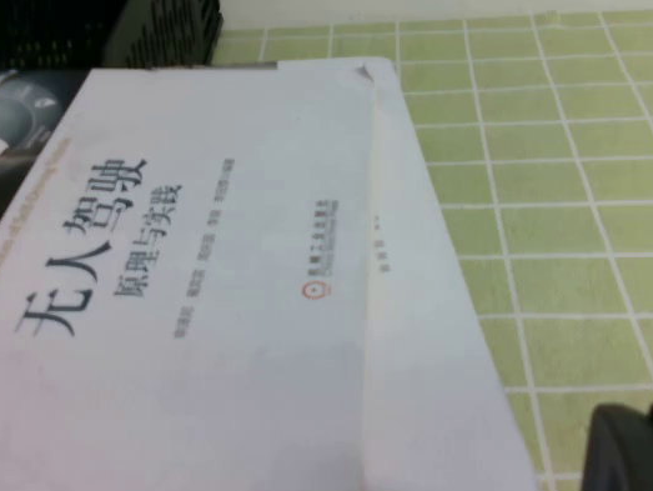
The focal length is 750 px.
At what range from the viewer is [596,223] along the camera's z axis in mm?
363

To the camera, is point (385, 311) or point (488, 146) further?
point (488, 146)

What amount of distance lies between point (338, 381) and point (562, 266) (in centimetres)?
21.8

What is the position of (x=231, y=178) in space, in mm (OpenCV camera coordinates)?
(-25, -18, 202)

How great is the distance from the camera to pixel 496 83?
1.532ft

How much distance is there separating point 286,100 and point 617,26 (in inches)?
14.36

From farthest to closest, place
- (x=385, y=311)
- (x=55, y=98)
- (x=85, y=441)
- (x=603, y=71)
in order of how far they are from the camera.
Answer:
(x=603, y=71)
(x=55, y=98)
(x=385, y=311)
(x=85, y=441)

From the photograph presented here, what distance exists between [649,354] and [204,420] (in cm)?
22.2

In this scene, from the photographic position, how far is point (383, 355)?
165mm

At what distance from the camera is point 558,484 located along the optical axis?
0.870 feet

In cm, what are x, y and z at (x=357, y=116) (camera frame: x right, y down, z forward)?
(0.9, -3.8, 22.5)

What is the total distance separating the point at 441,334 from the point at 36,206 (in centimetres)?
10.7

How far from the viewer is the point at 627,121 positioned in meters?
0.43

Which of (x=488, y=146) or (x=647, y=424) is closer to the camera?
(x=647, y=424)

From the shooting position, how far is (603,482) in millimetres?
105

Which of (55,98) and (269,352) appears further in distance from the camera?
(55,98)

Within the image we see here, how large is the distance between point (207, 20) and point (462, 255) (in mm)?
263

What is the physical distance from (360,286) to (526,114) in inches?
11.81

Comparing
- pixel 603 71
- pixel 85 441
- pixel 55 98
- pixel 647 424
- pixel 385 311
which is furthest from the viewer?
pixel 603 71

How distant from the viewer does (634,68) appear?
471 millimetres

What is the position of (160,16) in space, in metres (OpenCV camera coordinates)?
(-0.086, -0.119, 0.396)

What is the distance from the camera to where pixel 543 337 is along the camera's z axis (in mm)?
311

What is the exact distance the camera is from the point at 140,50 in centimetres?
35.8
